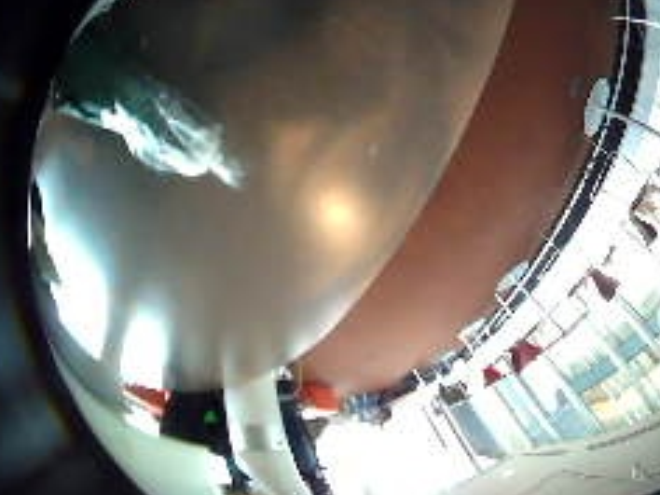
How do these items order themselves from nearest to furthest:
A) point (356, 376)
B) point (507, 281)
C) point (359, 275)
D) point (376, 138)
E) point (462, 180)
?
point (376, 138), point (359, 275), point (462, 180), point (507, 281), point (356, 376)

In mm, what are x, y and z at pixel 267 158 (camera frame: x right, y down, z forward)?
(-24, -31, 74)

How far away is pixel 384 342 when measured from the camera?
215.8 centimetres

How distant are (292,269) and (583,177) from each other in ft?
9.078

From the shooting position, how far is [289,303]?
13.6cm

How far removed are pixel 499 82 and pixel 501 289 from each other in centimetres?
270.1

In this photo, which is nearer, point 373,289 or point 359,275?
point 359,275

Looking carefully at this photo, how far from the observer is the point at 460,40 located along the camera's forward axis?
1.69 inches

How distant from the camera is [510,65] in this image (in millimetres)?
484

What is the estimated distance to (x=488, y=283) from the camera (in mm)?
1928

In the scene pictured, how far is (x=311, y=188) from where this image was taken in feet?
0.277

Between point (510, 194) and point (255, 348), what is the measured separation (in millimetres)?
1629

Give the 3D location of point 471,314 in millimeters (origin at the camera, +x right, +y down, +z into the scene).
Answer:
(1876, 1028, 2448)

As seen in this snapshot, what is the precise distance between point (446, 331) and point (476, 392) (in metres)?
2.705

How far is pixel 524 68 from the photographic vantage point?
475 mm

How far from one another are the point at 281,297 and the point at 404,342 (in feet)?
8.565

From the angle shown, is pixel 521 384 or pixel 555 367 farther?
pixel 521 384

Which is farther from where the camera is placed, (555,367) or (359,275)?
(555,367)

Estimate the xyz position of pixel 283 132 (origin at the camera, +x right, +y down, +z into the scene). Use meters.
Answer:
(-0.018, -0.038, 0.068)

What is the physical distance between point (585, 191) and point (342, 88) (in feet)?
9.102

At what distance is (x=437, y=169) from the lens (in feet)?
0.278

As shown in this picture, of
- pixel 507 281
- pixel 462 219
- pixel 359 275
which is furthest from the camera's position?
pixel 507 281

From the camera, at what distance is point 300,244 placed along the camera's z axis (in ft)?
0.343
